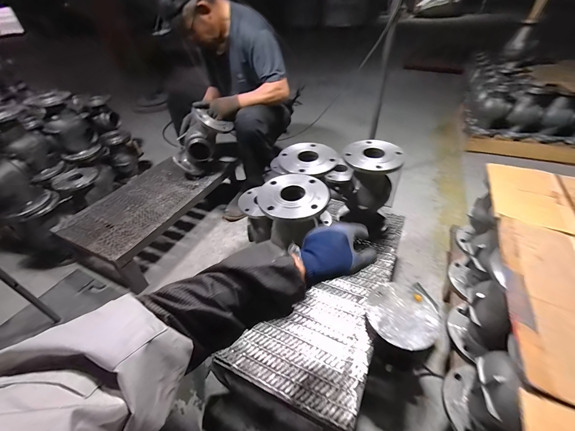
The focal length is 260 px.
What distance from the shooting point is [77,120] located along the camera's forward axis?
1158 mm

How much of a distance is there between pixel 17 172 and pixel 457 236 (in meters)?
1.508

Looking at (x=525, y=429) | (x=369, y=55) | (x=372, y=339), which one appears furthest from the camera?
(x=369, y=55)

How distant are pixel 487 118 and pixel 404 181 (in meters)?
0.601

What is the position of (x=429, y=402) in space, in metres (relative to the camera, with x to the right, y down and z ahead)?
(0.381, 0.502, 0.697)

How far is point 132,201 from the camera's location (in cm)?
109.9

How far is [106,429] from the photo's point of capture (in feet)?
0.587

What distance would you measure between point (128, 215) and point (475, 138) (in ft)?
6.467

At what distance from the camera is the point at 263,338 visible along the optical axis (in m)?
0.652

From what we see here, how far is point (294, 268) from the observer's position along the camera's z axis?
0.340 meters

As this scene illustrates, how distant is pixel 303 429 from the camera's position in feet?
2.195

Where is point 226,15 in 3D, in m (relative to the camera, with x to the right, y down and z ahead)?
(-0.233, -0.770, 0.999)

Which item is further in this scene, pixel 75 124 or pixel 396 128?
pixel 396 128

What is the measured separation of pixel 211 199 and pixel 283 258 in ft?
3.823

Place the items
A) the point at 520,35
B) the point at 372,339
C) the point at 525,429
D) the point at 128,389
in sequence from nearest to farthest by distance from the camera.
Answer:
the point at 128,389
the point at 525,429
the point at 372,339
the point at 520,35

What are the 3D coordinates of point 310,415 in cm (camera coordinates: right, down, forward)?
(4.7, 40.8, 53.0)

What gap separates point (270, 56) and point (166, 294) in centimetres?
102.1

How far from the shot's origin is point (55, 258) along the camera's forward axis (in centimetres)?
110.4

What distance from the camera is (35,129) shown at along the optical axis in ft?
3.545

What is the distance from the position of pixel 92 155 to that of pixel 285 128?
95.5 cm

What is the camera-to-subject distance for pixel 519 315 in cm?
43.5

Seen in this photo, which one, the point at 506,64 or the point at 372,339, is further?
the point at 506,64

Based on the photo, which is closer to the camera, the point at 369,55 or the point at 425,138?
the point at 369,55
